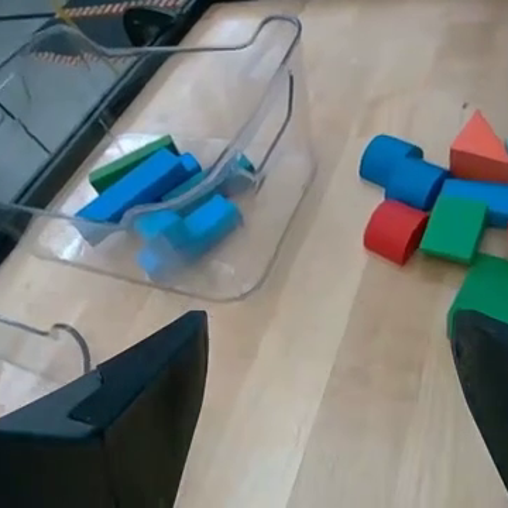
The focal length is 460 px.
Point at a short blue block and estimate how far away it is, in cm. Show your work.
Location: (416, 178)
Edges: (392, 174), (437, 192)
Size in pixels = sqrt((437 - 392)^2 + (192 - 174)^2) = 48 px
Real size ≈ 3.2 cm
Distance from the camera = focal length * real size / size in pixels = 460 * 3.2 / 48 = 30.7 cm
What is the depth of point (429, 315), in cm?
25.5
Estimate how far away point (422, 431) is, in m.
0.22
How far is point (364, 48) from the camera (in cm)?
42.9
